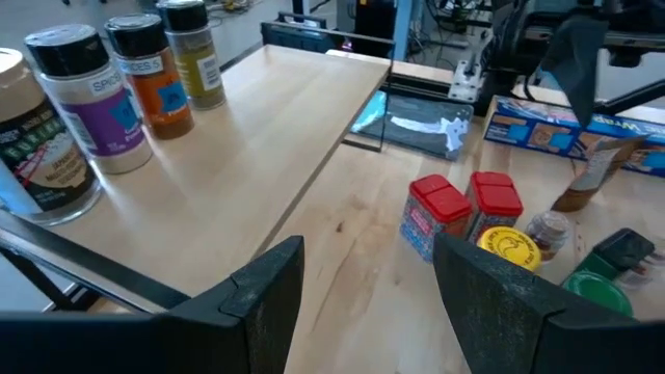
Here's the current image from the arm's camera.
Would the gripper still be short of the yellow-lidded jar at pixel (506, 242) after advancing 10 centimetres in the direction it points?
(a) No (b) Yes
b
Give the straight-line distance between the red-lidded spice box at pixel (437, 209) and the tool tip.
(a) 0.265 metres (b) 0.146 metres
a
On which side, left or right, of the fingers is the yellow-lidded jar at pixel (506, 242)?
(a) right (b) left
a
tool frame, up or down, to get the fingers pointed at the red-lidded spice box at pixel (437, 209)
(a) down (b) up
a
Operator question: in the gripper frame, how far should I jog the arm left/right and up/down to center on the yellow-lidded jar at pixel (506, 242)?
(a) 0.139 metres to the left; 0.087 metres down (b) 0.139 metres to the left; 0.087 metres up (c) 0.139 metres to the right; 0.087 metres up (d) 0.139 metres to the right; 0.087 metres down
d
